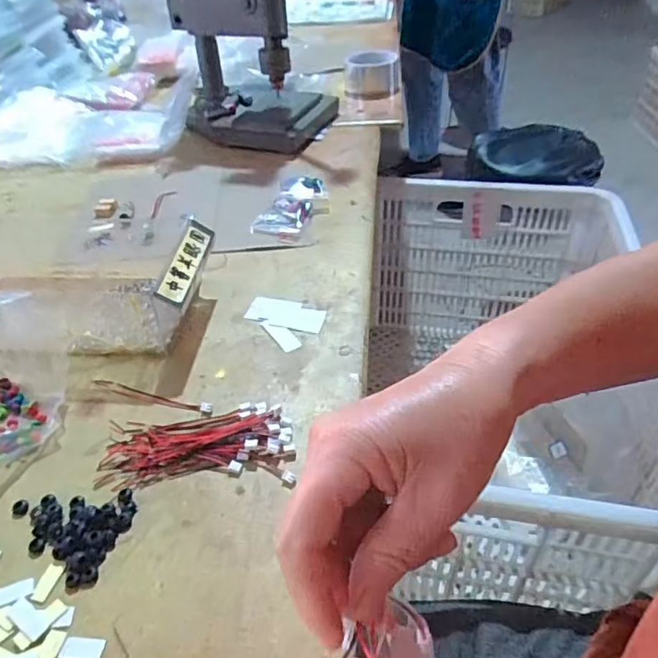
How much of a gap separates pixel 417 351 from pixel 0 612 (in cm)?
87.3

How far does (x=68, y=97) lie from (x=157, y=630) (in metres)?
0.91

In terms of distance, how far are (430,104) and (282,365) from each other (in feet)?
6.86

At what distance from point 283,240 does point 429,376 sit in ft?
1.30

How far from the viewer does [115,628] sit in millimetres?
294

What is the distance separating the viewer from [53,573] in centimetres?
31.8

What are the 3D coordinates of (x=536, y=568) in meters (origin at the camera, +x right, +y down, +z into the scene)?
(0.198, 0.230, 0.526)

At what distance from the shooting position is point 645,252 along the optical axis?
0.34m

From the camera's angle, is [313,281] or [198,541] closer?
[198,541]

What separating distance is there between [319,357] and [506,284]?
2.168ft

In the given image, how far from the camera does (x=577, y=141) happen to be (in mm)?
1414

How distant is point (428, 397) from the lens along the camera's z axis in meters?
0.22

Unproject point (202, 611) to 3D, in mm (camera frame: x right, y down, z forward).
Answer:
(-71, 159, 301)

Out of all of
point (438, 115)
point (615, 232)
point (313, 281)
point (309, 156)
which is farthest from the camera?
point (438, 115)

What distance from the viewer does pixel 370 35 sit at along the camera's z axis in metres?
1.43

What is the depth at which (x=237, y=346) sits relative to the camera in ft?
1.55

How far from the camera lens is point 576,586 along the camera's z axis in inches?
20.56

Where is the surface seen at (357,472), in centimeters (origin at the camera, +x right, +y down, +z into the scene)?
(1.0, 5.4, 20.5)

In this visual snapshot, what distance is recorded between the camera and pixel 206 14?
2.532ft

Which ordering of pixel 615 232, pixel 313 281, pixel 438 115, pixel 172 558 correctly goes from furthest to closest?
1. pixel 438 115
2. pixel 615 232
3. pixel 313 281
4. pixel 172 558

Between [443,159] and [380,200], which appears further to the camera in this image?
[443,159]

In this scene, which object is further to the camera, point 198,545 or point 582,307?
point 198,545

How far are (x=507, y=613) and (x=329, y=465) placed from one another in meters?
0.36
